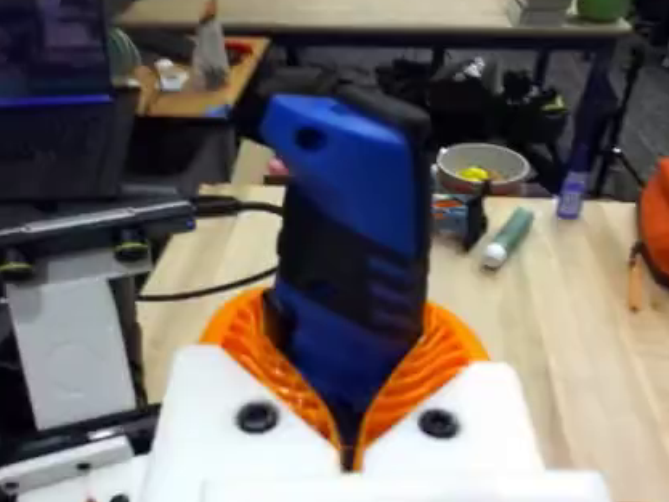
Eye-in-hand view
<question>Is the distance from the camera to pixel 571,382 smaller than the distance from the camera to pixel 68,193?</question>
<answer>Yes</answer>
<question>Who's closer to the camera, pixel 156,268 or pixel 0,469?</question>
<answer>Pixel 0,469</answer>
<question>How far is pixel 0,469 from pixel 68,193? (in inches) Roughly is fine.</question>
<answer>28 inches</answer>
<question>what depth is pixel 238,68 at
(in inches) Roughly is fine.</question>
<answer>66 inches</answer>
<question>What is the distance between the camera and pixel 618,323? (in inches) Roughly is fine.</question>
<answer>28 inches</answer>
